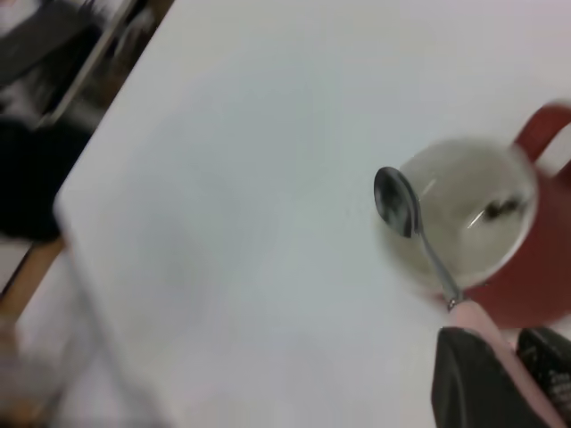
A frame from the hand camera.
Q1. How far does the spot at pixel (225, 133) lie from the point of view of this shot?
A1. Looks like 557 mm.

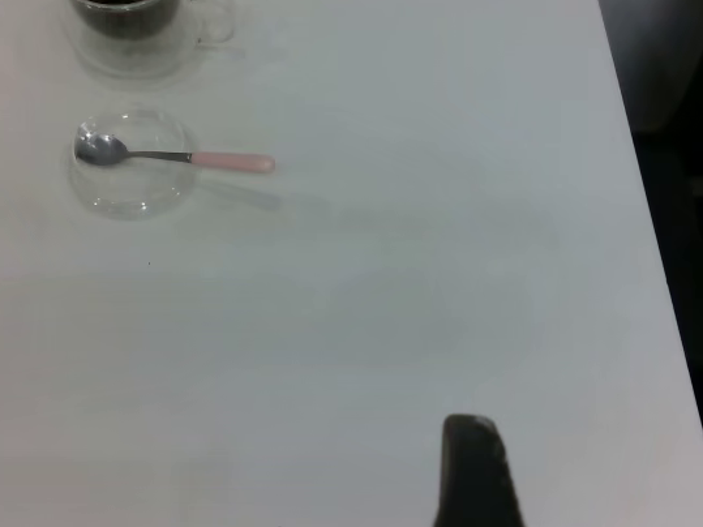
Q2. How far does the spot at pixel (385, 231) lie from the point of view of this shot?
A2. Looks like 532 mm.

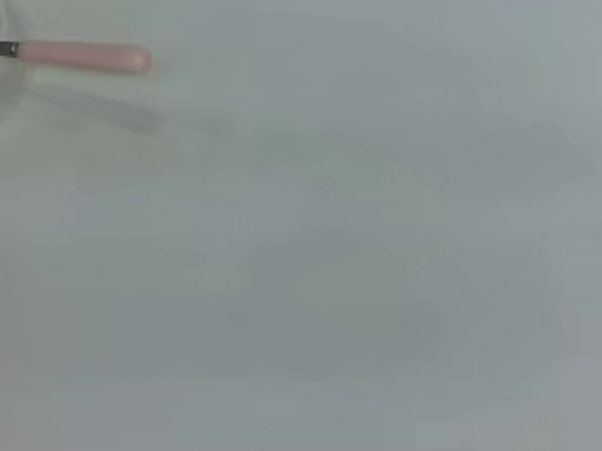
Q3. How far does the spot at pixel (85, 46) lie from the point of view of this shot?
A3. Looks like 551 mm.

